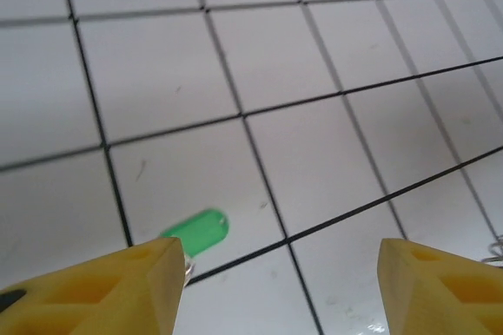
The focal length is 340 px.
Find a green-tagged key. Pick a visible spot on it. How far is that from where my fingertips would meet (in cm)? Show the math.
Where the fingertips would meet: at (281, 253), depth ~ 9.4 cm
Green-tagged key: at (201, 231), depth ~ 22.6 cm
Ahead = object depth - fingertip depth = 22.6 - 9.4 = 13.2 cm
Right of the fingertips ~ -5.0 cm
Down from the fingertips ~ 3.4 cm
Total distance = sqrt(ahead**2 + right**2 + down**2) = sqrt(13.2**2 + (-5.0)**2 + 3.4**2) = 14.5 cm
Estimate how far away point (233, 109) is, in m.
0.268
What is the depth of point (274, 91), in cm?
28.8
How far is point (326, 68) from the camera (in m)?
0.317
